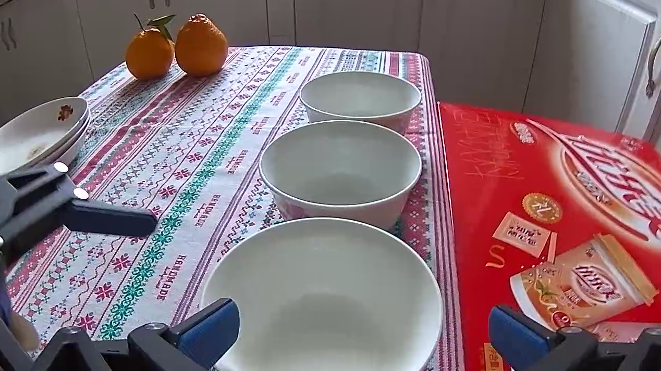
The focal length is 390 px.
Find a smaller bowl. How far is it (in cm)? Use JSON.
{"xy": [385, 101], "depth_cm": 37.6}
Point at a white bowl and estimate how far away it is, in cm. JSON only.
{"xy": [339, 305], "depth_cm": 21.2}
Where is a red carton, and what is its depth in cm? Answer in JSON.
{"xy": [576, 220], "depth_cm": 31.7}
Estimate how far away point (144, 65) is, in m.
0.49
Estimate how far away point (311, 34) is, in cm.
109.0
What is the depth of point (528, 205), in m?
0.33
